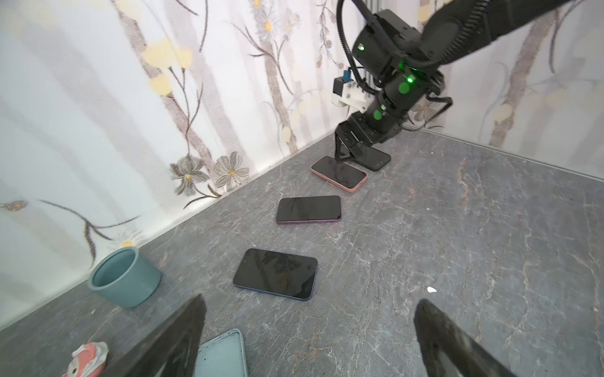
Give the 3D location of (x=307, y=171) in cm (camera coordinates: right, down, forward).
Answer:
(-0.5, -3.9, 59.8)

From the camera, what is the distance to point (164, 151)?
1.604 ft

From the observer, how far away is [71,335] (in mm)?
360

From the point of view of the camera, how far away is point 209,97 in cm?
50.8

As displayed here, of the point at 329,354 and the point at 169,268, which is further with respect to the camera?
the point at 169,268

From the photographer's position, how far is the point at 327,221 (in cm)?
45.2

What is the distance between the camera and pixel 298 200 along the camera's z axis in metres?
0.50

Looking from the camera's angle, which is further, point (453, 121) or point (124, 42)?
point (453, 121)

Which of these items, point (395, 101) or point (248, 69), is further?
point (248, 69)

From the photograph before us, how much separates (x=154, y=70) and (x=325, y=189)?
1.422 ft

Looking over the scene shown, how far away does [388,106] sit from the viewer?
1.104 ft

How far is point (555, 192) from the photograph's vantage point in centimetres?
41.7

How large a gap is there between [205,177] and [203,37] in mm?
305

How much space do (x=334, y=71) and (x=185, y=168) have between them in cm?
54.6

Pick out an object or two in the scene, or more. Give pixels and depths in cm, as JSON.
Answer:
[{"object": "pink case", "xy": [339, 173], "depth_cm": 55.4}, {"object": "empty light-blue phone case", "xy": [222, 356], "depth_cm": 30.3}, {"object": "teal cup", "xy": [126, 277], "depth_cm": 34.3}, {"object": "black phone", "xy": [376, 158], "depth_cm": 57.5}, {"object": "blue-edged phone", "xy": [276, 273], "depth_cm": 37.6}]

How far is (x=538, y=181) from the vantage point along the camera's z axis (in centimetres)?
44.4

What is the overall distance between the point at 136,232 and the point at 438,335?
0.64m

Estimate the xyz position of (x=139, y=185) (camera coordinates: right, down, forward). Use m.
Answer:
(-0.387, 0.000, 0.481)
